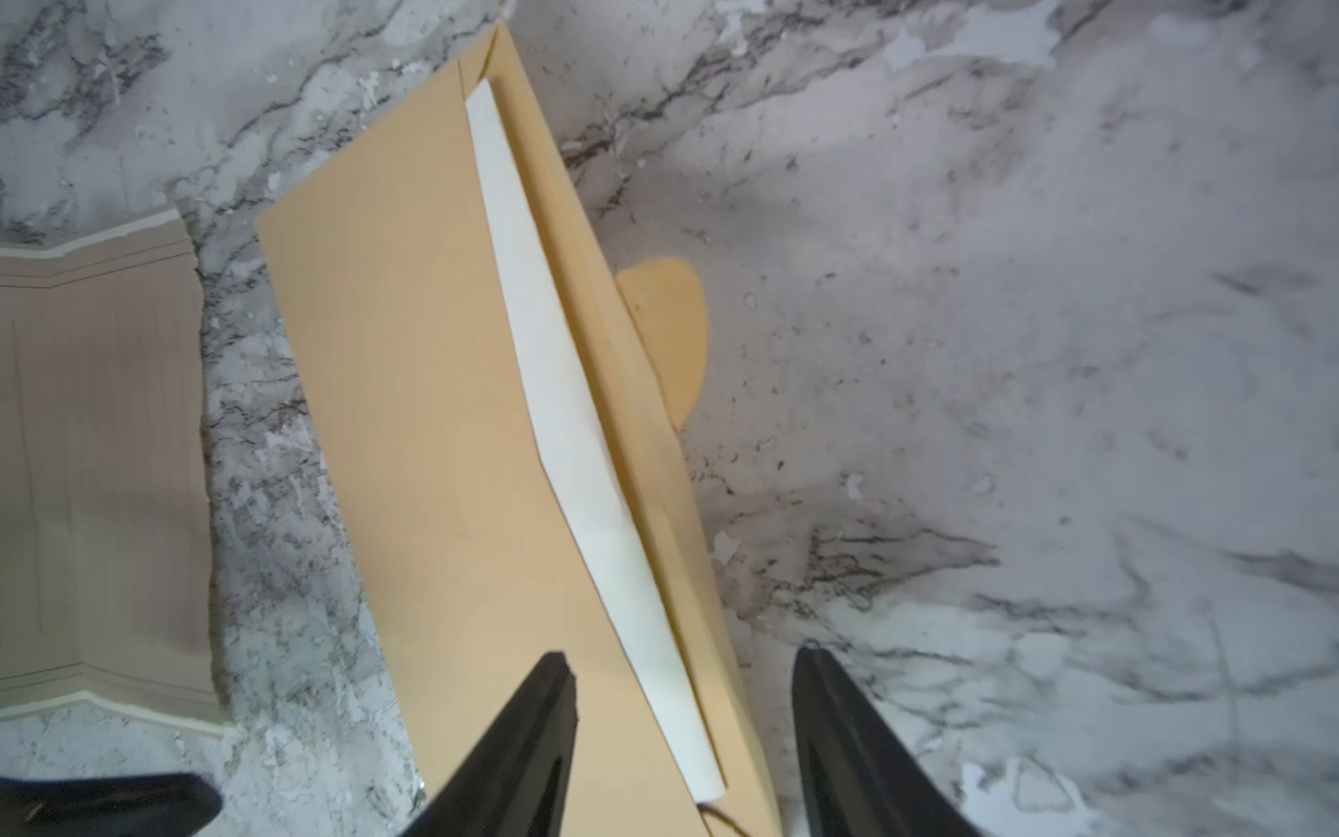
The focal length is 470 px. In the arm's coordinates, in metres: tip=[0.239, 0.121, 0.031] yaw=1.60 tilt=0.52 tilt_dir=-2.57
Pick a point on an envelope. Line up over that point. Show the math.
Envelope: at (374, 239)
Where the gripper would land: (697, 638)
Gap right in the image ≈ -0.102 m
Gap up in the image ≈ 0.099 m
Image right, in the arm's axes = (cos(yaw), sin(yaw)) = (cos(1.60), sin(1.60)) = (-0.029, 1.000)
Image up, in the arm's axes = (-sin(yaw), cos(yaw)) = (-1.000, -0.029)
Move = gap right × image right + gap up × image up = -0.102 × (-0.029, 1.000) + 0.099 × (-1.000, -0.029) = (-0.096, -0.105) m
Goal = tip + move = (0.239, 0.121) + (-0.096, -0.105) = (0.143, 0.016) m
Distance to move = √((-0.096)² + (-0.105)²) = 0.142 m
Lined up already (within 0.02 m)? 0.142 ≥ 0.02, so no
